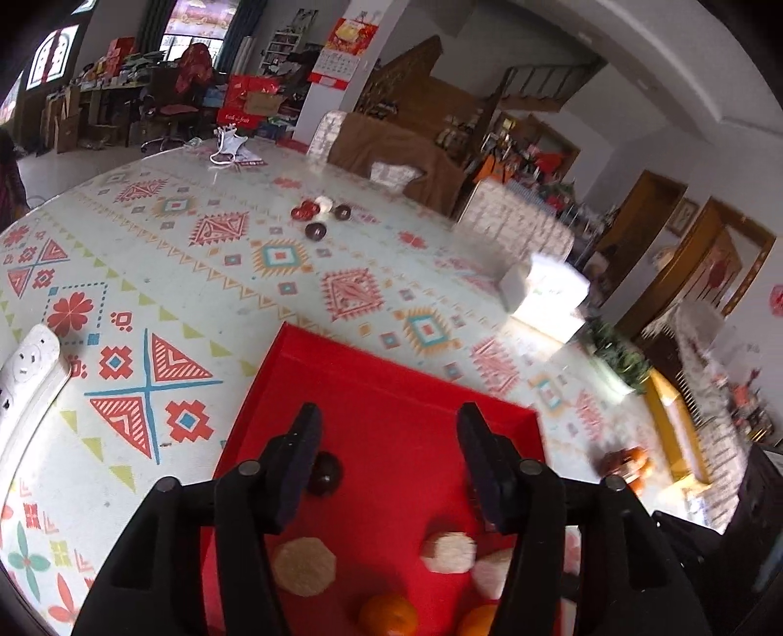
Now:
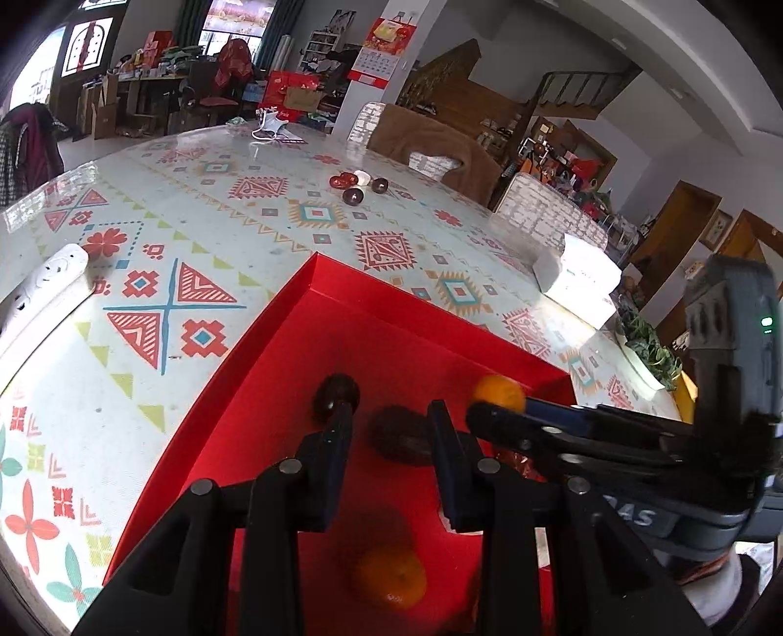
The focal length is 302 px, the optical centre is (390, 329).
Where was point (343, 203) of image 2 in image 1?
[306, 239]
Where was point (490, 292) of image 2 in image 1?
[458, 324]
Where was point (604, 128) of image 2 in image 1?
[567, 120]
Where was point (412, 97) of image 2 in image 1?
[373, 96]
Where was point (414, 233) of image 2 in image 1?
[379, 266]
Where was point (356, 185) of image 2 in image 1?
[318, 215]
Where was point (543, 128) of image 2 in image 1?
[506, 123]
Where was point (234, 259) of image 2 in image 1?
[203, 324]
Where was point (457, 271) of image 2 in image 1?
[424, 306]
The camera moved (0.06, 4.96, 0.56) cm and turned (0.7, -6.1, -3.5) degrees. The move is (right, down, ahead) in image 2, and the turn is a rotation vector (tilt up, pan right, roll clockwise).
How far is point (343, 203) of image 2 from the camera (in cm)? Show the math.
Same point in image 1: (306, 239)
Lens distortion: too large to triangulate
Depth by eye ≈ 36.9 cm
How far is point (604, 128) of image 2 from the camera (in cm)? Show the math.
Same point in image 1: (567, 120)
Lens distortion: too large to triangulate
Depth by eye ≈ 293.3 cm
